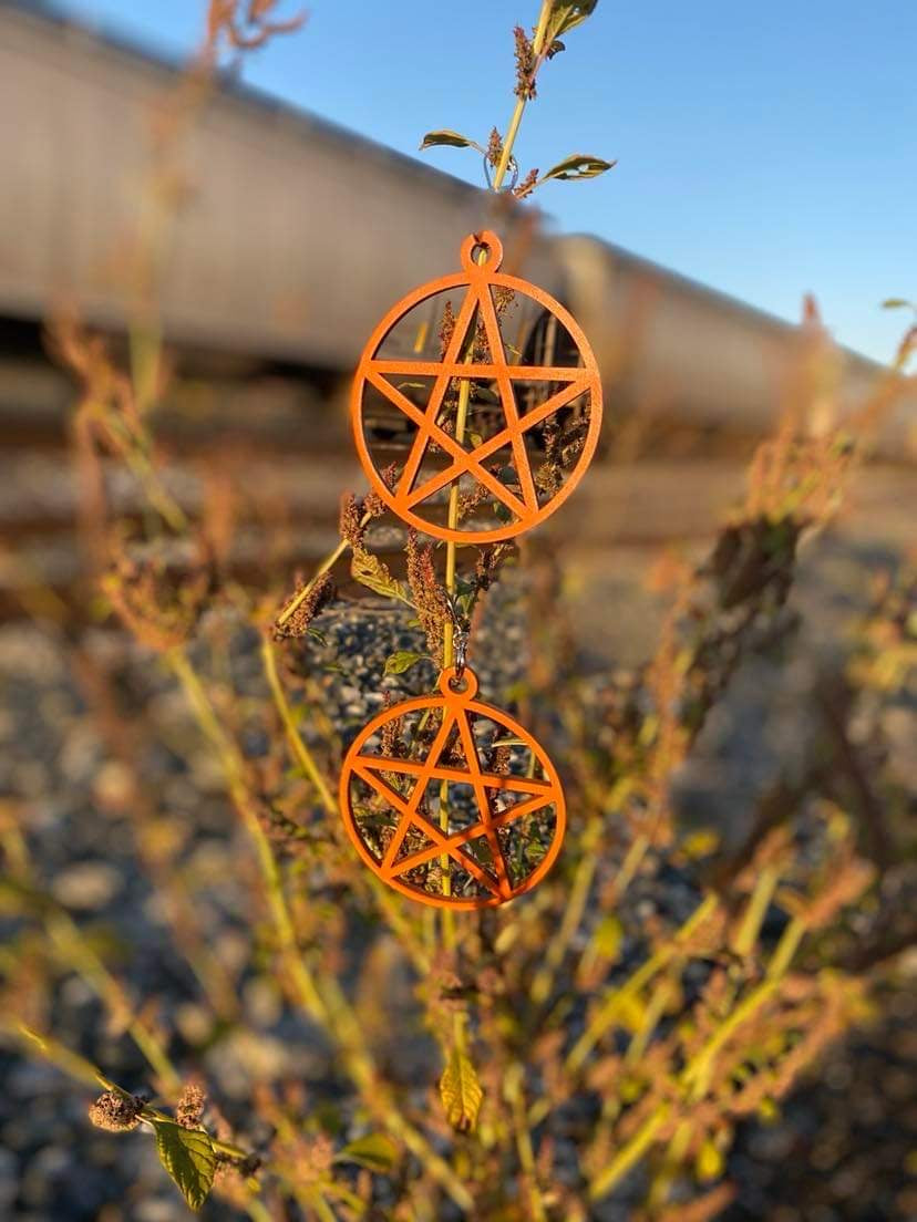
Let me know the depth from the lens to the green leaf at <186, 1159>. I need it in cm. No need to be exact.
29 centimeters.
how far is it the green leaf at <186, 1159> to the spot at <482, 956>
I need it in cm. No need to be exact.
13 centimeters.
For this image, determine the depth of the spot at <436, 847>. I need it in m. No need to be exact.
0.31 meters.
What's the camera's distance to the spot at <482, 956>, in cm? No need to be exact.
40 centimeters.
